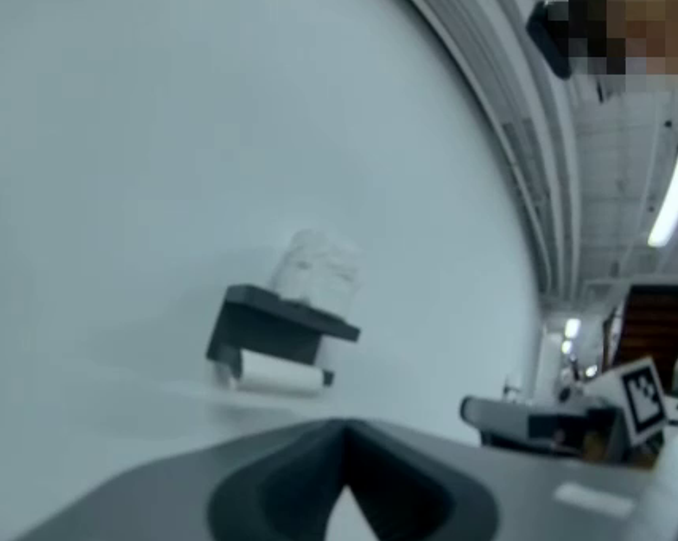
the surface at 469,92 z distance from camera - 120.0 cm
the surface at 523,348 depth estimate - 177.6 cm
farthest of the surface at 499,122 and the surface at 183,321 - the surface at 499,122
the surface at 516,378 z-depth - 142.9 cm
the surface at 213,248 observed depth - 29.4 cm
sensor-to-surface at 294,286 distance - 27.3 cm
